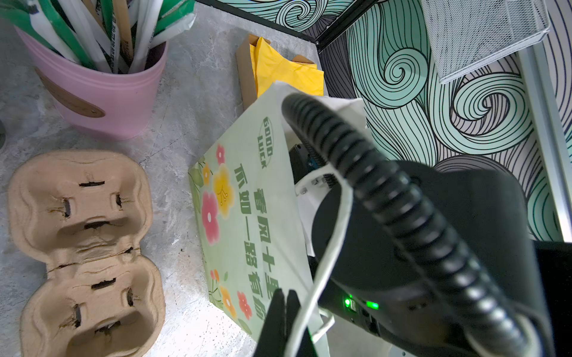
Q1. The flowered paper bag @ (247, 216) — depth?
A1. about 0.164 metres

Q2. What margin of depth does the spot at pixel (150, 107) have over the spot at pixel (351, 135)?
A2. about 0.216 metres

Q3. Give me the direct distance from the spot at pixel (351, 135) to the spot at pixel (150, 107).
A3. about 0.303 metres

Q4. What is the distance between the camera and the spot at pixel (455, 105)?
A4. about 0.498 metres

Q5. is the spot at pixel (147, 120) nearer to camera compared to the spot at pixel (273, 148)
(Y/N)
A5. N

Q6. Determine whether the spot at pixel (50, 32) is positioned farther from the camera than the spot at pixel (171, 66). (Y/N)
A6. N

